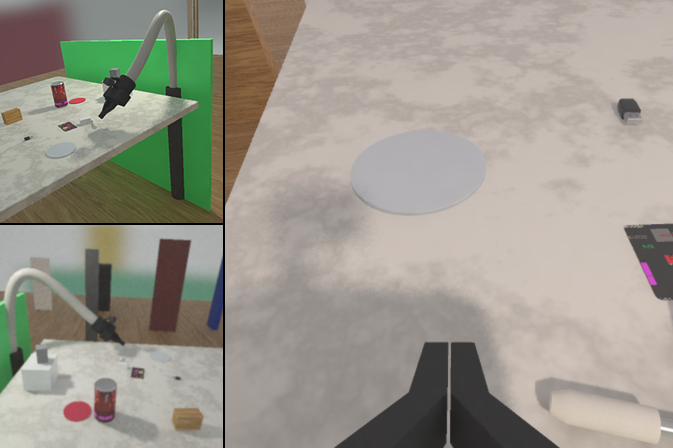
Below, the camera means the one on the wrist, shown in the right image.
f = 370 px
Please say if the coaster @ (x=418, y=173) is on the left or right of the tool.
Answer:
Left for the coaster @ (x=418, y=173).
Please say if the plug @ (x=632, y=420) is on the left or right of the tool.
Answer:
Right for the plug @ (x=632, y=420).
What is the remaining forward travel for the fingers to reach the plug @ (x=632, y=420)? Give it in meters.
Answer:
Roughly 0.02 meters.
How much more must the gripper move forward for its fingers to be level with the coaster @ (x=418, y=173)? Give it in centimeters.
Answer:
About 16 centimeters, forward only.
